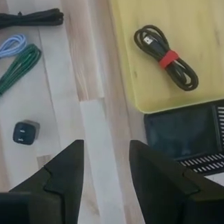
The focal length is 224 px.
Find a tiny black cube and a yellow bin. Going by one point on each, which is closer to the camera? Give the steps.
Tiny black cube: pixel (25, 133), depth ≈ 33.4 cm
Yellow bin: pixel (209, 25), depth ≈ 38.0 cm
Depths: 33.4 < 38.0
Closer: tiny black cube
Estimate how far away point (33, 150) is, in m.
0.378
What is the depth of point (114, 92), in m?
0.379
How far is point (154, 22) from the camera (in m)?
0.376
